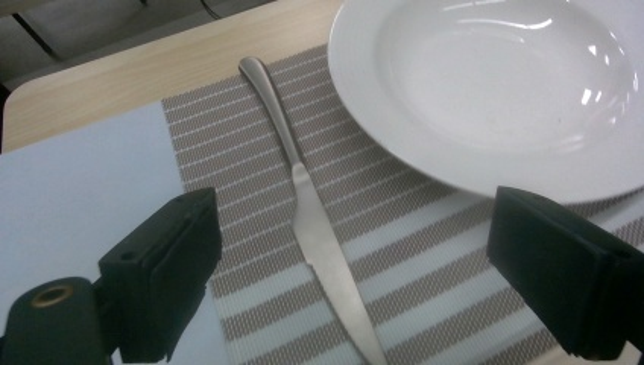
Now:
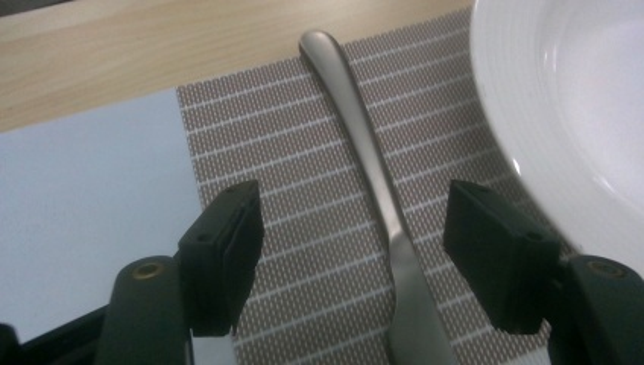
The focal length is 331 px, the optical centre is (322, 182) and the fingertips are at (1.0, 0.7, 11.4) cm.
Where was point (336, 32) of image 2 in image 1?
[266, 58]
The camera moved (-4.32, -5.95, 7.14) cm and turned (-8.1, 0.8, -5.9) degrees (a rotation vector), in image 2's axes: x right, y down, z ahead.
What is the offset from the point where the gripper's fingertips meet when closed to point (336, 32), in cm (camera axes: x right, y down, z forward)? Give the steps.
Match in image 1: (266, 58)
Lens distortion: small
Corrected for the turn = (266, 58) rotated by (8.1, -0.8, 5.9) degrees = (274, -5)
Disparity in x = 274 - 336 = -62 px
Pixels from centre = 274 - 322 = -48 px
Depth = (focal length * move right - pixels from centre * move ahead) / disparity = (331 * (-4.32) - (-48) * 7.14) / (-62) = (-1429.92 - (-342.72)) / (-62) = -1087.2 / (-62) = 17.5 cm
Right of the camera = (x - centre x) * depth / focal length = (336 - 322) * 17.5 / 331 = 0.7 cm
Down from the camera = (y - centre y) * depth / focal length = (32 - 182) * 17.5 / 331 = -7.9 cm
From the fingertips = (right, down, depth) - fingertips = (0.7, -7.9, 17.5) - (1.0, 0.7, 11.4) = (-0.3, -8.6, 6.1) cm
If I closed now, would that point be between the fingertips? no
